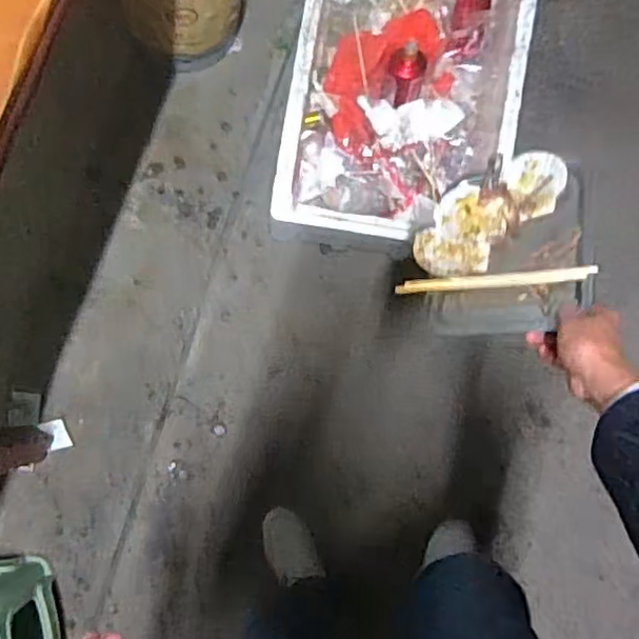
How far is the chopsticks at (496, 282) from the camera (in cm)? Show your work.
Edge pixels: (394, 290), (597, 273)
Actual size ≈ 24.9 cm
Size in the image = √((597 − 394)² + (290 − 273)²) = 204 px
Focal length ≈ 630 px
Depth = focal length × actual size / size in the image = 630 × 24.9 / 204 = 76.9 cm
